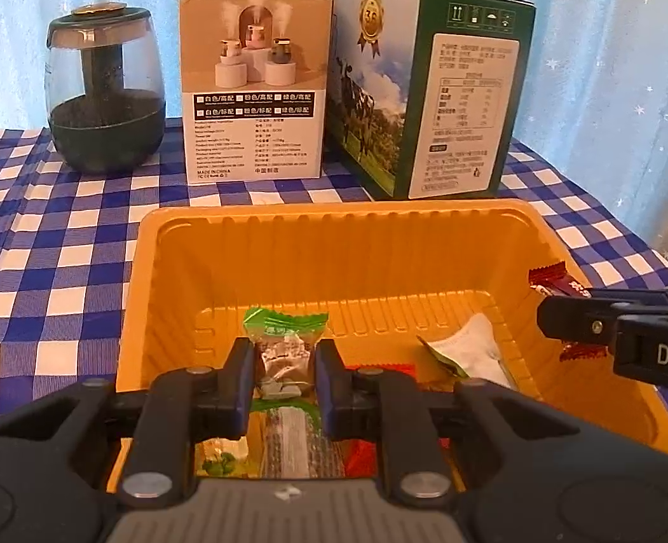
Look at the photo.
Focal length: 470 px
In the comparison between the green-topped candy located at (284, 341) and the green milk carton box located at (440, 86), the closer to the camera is the green-topped candy.
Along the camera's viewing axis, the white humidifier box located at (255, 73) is 39.2 cm out.
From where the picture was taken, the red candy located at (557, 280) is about 20.9 cm away.
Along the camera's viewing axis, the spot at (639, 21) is 61.6 cm out.
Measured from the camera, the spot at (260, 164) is 45.1 cm away.
